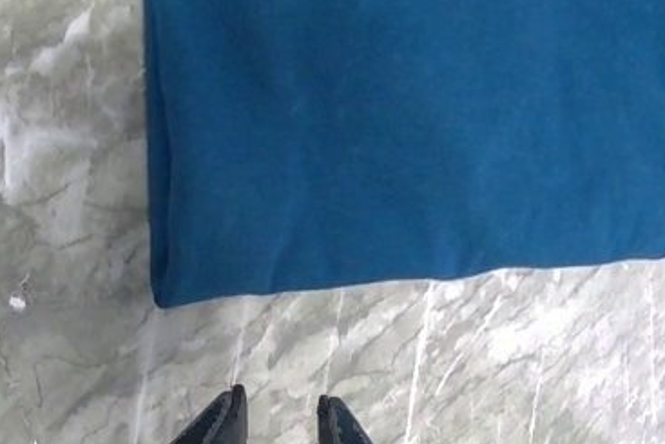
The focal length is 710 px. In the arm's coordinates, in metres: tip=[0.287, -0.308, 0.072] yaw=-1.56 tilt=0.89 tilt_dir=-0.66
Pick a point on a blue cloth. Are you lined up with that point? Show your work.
Blue cloth: pixel (410, 80)
Where the gripper would land if lowered vertically: (159, 350)
Gap right in the image ≈ 0.070 m
Gap up in the image ≈ 0.074 m
Image right, in the arm's axes = (cos(yaw), sin(yaw)) = (cos(-1.56), sin(-1.56)) = (0.011, -1.000)
Image up, in the arm's axes = (-sin(yaw), cos(yaw)) = (1.000, 0.011)
Move = gap right * image right + gap up * image up = 0.070 * (0.011, -1.000) + 0.074 * (1.000, 0.011) = (0.075, -0.069) m
New position = tip + move = (0.287, -0.308) + (0.075, -0.069) = (0.362, -0.377) m
Distance to move = sqrt(0.075^2 + (-0.069)^2) = 0.102 m
Lined up (within 0.02 m)? 0.102 >= 0.02, so no
